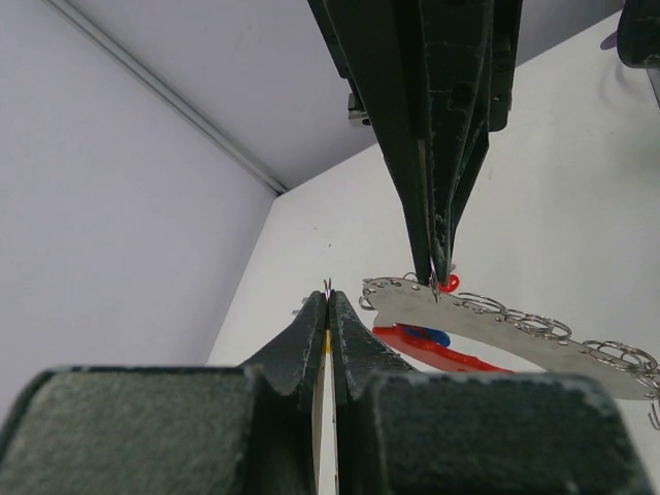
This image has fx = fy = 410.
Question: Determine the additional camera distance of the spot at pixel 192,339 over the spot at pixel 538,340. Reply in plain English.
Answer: Depth-wise, the spot at pixel 192,339 exceeds the spot at pixel 538,340 by 55.7 cm.

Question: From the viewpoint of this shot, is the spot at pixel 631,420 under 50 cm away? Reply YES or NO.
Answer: YES

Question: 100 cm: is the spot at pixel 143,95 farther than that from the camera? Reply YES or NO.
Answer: NO

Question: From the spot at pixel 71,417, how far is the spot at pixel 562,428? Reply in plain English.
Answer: The distance separating the spot at pixel 71,417 and the spot at pixel 562,428 is roughly 3.9 cm.

